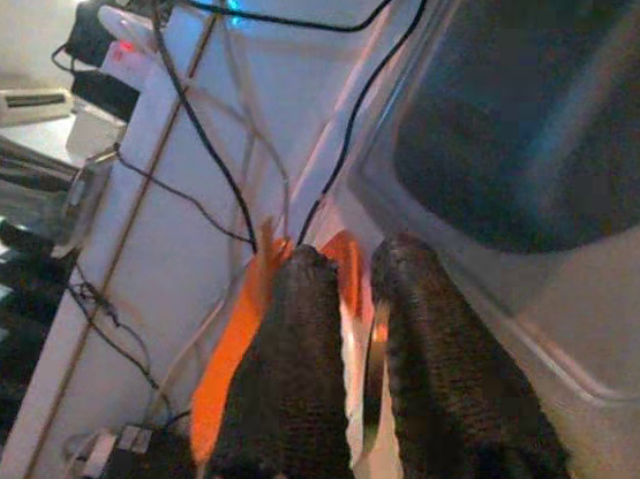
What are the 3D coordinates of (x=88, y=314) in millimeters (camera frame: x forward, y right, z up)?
(558, -279, -91)

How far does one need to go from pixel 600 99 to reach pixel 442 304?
0.449 meters

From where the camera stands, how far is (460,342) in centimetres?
6.7

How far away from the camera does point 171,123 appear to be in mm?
499

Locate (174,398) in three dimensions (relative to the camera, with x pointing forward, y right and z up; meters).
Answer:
(0.620, -0.193, -0.213)

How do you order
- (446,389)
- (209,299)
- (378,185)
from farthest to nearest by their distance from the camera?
(209,299)
(378,185)
(446,389)

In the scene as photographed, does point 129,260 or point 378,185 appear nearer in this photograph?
point 378,185

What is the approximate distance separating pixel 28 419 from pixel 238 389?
2.275 ft

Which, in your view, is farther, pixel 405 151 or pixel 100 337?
pixel 100 337

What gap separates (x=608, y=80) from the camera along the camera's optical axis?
1.385 ft

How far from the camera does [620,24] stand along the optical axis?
0.423 meters

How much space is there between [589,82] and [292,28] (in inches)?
11.73

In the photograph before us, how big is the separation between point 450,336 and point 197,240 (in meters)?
0.506

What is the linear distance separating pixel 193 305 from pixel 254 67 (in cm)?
29.3

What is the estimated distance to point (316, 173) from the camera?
54.2 centimetres

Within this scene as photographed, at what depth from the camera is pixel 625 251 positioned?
0.153 m

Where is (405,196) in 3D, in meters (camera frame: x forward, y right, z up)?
(0.356, 0.065, 0.033)

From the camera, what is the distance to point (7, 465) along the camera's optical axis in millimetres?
629

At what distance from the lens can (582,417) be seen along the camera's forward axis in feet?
0.469

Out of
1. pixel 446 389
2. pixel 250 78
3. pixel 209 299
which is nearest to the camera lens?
pixel 446 389

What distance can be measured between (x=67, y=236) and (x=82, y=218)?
0.025 metres

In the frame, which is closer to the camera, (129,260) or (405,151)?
(405,151)

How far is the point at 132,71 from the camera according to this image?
52.7 centimetres
